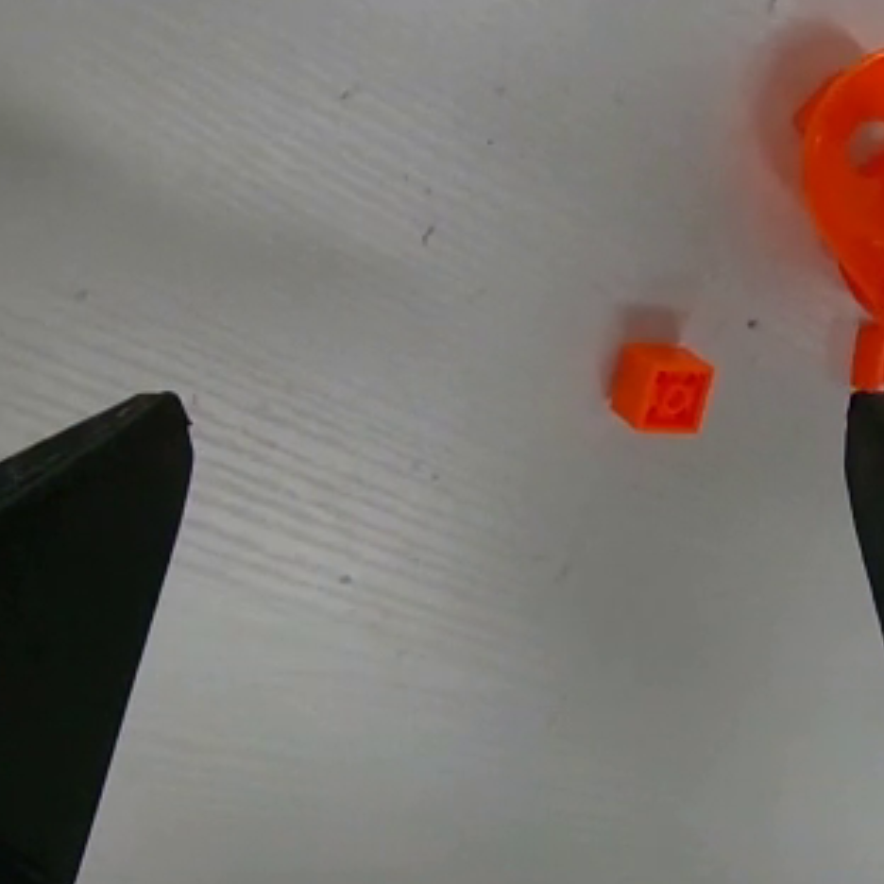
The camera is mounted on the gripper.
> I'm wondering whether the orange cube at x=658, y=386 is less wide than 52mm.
yes
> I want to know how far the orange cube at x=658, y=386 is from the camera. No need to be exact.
24cm
